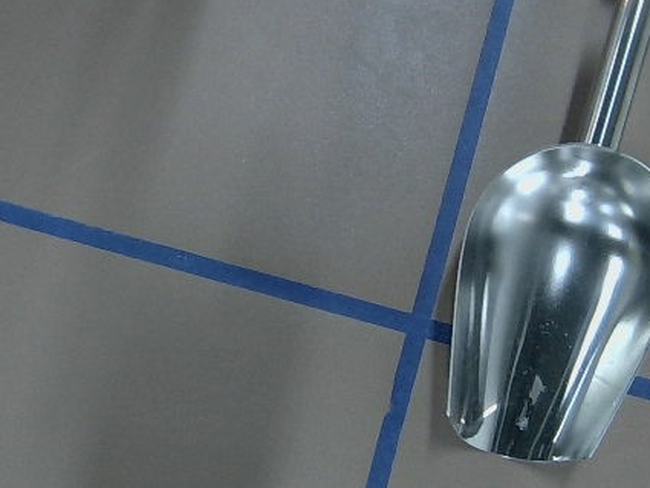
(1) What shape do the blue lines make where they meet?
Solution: They make a slightly tilted cross.
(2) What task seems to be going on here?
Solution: It isn't clear, but the gripper may be about to pick up the metal utensil.
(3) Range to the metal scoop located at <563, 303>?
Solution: 31.2 cm.
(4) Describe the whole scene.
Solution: A shiny silver utensil lies on a flat grey-brown surface, on the right side of the view. Blue lines cross the surface and meet near the middle. The rest of the surface is mostly bare, with some soft shadows.
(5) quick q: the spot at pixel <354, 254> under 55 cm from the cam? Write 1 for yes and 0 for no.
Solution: 1
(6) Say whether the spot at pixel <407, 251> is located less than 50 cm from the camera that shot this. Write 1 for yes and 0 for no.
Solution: 1
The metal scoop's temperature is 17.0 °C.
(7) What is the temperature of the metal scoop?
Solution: 17.0 °C
